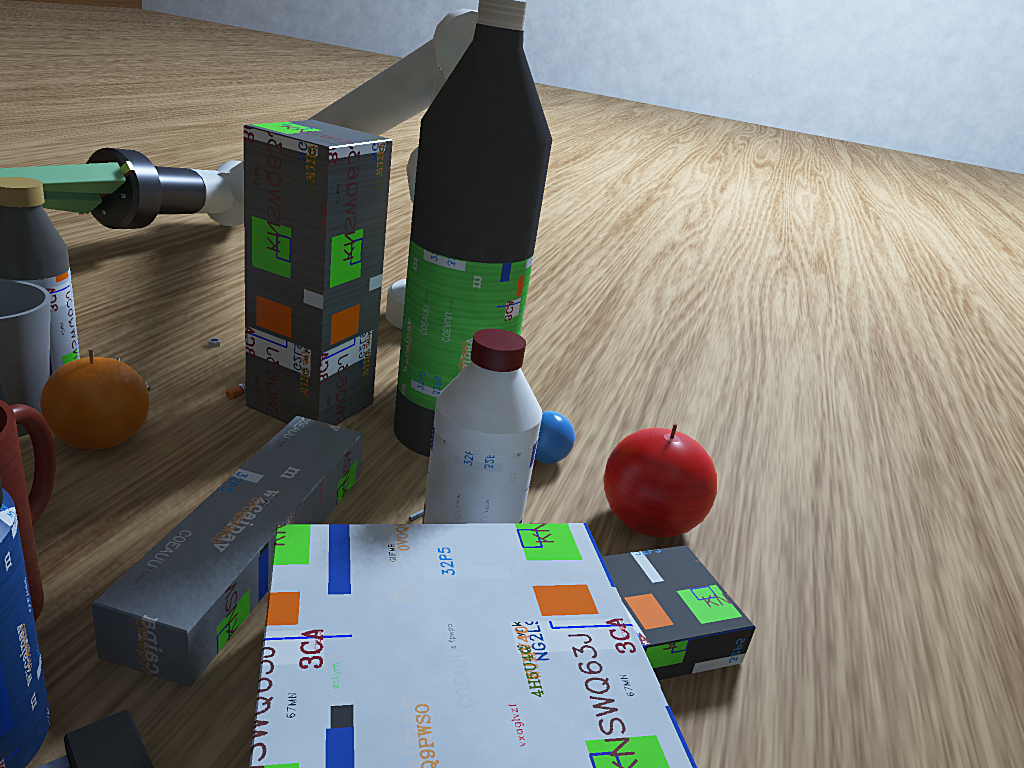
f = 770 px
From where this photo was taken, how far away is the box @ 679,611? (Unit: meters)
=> Looks like 0.418 m.
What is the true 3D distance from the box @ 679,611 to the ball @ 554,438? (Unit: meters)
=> I get 0.180 m.
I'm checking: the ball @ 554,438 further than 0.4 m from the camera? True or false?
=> True.
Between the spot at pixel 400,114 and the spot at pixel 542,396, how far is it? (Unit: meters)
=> The distance is about 0.310 m.
